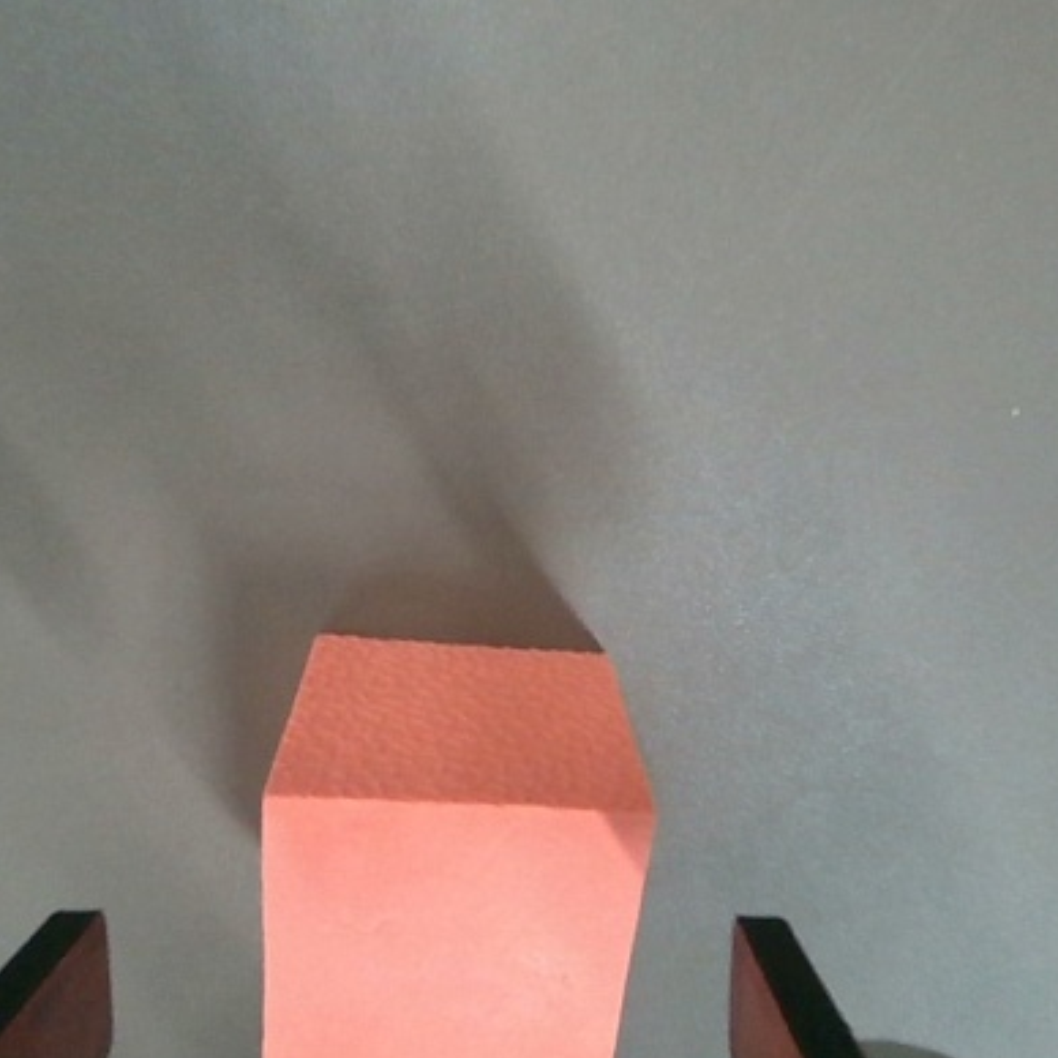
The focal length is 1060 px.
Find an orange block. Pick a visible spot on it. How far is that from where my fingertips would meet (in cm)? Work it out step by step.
Where the fingertips would meet: at (419, 975), depth ≈ 16.4 cm
Orange block: at (456, 794), depth ≈ 16.4 cm
Ahead = object depth - fingertip depth = 16.4 - 16.4 = 0.0 cm
Right of the fingertips ≈ 0.6 cm
Down from the fingertips ≈ -2.8 cm
Distance = √(ahead² + right² + down²) = √(0.0² + 0.6² + (-2.8)²) = 2.9 cm
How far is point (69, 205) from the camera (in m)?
0.19
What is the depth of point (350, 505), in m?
0.21
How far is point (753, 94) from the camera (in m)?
0.18
